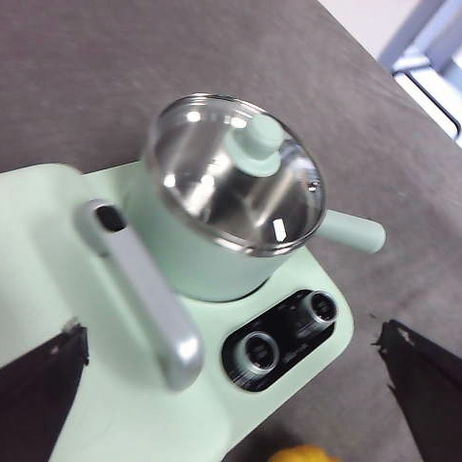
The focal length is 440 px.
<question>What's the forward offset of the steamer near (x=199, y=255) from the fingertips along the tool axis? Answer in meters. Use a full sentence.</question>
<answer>Along the gripper's pointing direction, the steamer near (x=199, y=255) lies ahead of the fingertips by 0.188 meters.</answer>
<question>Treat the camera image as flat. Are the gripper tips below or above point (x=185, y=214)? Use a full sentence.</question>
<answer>The gripper tips appear below point (x=185, y=214) in the camera image.</answer>
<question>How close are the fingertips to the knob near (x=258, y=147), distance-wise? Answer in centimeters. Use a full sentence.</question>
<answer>The straight-line distance between the gripper tips and the knob near (x=258, y=147) is 22.3 centimeters.</answer>
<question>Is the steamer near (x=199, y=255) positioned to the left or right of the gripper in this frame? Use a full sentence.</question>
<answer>From the hand's current position, the steamer near (x=199, y=255) is to the left.</answer>
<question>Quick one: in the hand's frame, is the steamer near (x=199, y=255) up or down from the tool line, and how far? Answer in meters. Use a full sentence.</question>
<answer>The up/down offset of the steamer near (x=199, y=255) from the tool axis, in the end effector's frame, is 0.057 meters down.</answer>
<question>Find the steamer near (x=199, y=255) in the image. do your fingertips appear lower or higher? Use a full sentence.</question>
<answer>In the image, the fingertips appear lower than the steamer near (x=199, y=255).</answer>
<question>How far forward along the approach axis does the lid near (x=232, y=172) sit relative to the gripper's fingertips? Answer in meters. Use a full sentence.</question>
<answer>In the gripper's forward direction, the gap from the tips to the lid near (x=232, y=172) measures 0.221 meters.</answer>
